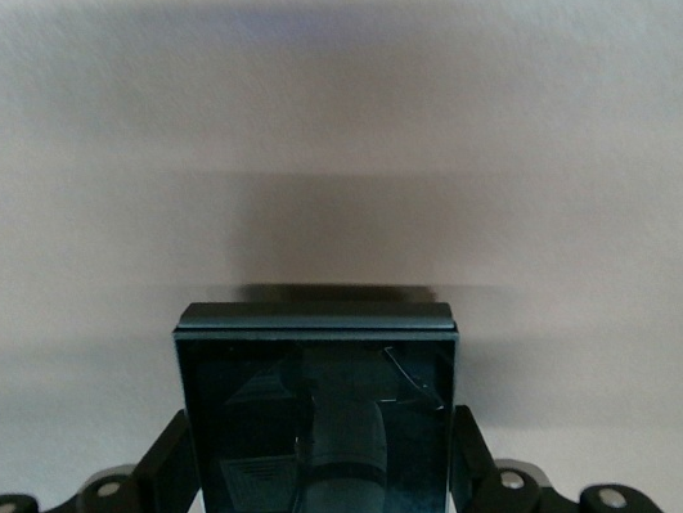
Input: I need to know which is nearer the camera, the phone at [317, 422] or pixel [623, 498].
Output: pixel [623, 498]
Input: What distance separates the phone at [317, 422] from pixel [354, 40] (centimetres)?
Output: 10
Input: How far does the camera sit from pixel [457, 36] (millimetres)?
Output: 113
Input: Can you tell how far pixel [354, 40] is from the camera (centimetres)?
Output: 12
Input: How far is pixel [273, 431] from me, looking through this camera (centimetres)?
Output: 13
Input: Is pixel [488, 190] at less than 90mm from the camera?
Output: no
